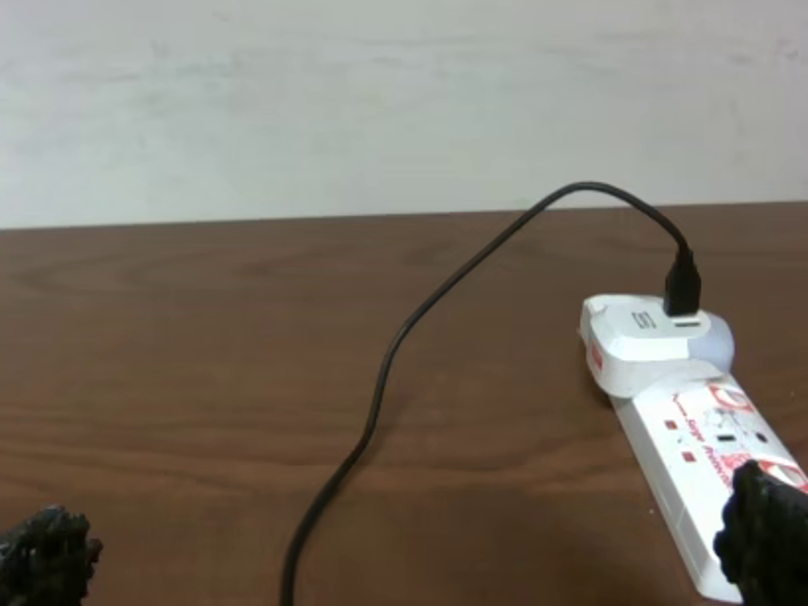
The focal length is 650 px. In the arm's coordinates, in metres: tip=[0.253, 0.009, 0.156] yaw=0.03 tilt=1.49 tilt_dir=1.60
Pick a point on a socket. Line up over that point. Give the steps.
Socket: at (694, 444)
Spot straight below the gripper: below the image
Error right in the image ≈ 0.144 m
Error up in the image ≈ 0.171 m
Image right, in the arm's axes = (cos(yaw), sin(yaw)) = (cos(0.03), sin(0.03)) = (1.000, 0.030)
Image up, in the arm's axes = (-sin(yaw), cos(yaw)) = (-0.030, 1.000)
Move = error right × image right + error up × image up = 0.144 × (1.000, 0.030) + 0.171 × (-0.030, 1.000) = (0.139, 0.175) m
Target = tip + move = (0.253, 0.009) + (0.139, 0.175) = (0.392, 0.184) m
Distance to move = √(0.139² + 0.175²) = 0.223 m
Lined up before the move (within 0.02 m)? 0.223 ≥ 0.02, so no
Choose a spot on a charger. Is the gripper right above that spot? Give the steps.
Charger: at (345, 462)
Spot straight below the gripper: below the image
Error right in the image ≈ -0.025 m
Error up in the image ≈ 0.191 m
Image right, in the arm's axes = (cos(yaw), sin(yaw)) = (cos(0.03), sin(0.03)) = (1.000, 0.030)
Image up, in the arm's axes = (-sin(yaw), cos(yaw)) = (-0.030, 1.000)
Move = error right × image right + error up × image up = -0.025 × (1.000, 0.030) + 0.191 × (-0.030, 1.000) = (-0.031, 0.190) m
Target = tip + move = (0.253, 0.009) + (-0.031, 0.190) = (0.222, 0.199) m
Distance to move = √((-0.031)² + 0.190²) = 0.193 m
Lined up (within 0.02 m)? 0.193 ≥ 0.02, so no
